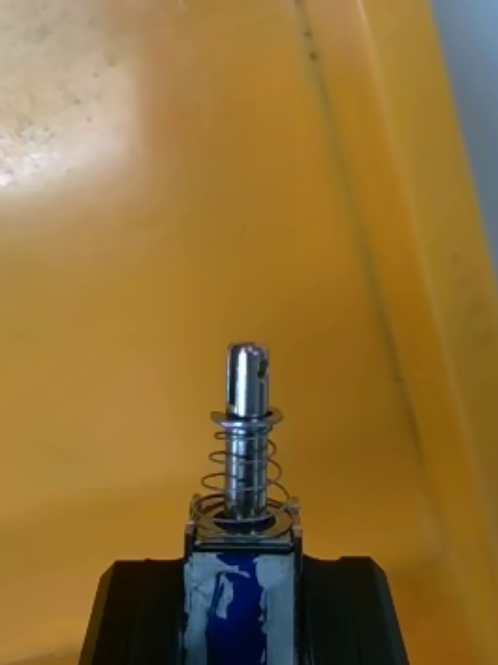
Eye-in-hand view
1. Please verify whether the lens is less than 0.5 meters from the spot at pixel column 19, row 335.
Yes
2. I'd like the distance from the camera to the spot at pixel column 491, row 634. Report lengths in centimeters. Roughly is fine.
22 centimeters
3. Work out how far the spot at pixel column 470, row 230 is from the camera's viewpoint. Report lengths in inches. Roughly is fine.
6 inches
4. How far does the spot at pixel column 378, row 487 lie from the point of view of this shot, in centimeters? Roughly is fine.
26 centimeters
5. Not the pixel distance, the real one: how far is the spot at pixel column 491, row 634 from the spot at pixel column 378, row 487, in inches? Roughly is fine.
2 inches
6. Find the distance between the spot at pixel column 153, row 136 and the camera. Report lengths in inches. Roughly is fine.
9 inches
